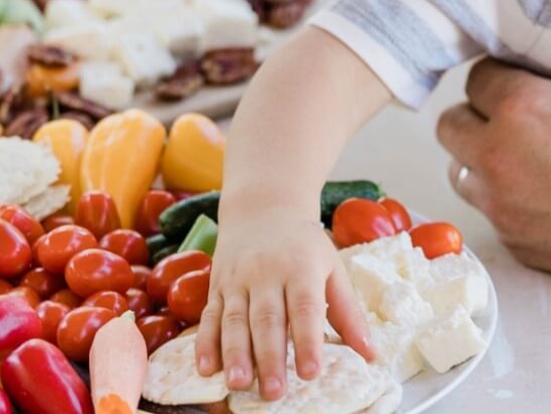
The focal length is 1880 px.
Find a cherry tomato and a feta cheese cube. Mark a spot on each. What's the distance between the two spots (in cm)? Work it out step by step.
Cherry tomato: pixel (98, 272), depth: about 75.7 cm
Feta cheese cube: pixel (449, 340), depth: about 71.7 cm
Offset across the image: about 14.0 cm
Depth offset = 75.7 - 71.7 = 4.0 cm
Distance = sqrt(offset across the image^2 + depth offset^2) = sqrt(14.0^2 + 4.0^2) = 14.6 cm
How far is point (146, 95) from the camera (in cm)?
105.5
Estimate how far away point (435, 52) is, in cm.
85.2
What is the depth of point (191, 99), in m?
1.05
